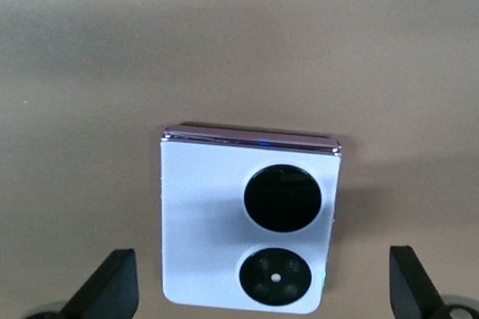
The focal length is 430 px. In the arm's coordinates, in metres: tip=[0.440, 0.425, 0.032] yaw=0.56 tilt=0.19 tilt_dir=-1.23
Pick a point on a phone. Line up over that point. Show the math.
Phone: pixel (247, 218)
Going straight down, the gripper lands at: (266, 234)
Offset right in the image ≈ -0.008 m
Offset up in the image ≈ 0.008 m
Image right, in the arm's axes = (cos(yaw), sin(yaw)) = (cos(0.56), sin(0.56)) = (0.847, 0.531)
Image up, in the arm's axes = (-sin(yaw), cos(yaw)) = (-0.531, 0.847)
Move = offset right * image right + offset up * image up = -0.008 * (0.847, 0.531) + 0.008 * (-0.531, 0.847) = (-0.011, 0.003) m
Target = tip + move = (0.440, 0.425) + (-0.011, 0.003) = (0.429, 0.428) m
Distance to move = sqrt((-0.011)^2 + 0.003^2) = 0.011 m
Lined up already (within 0.02 m)? 0.011 < 0.02, so yes
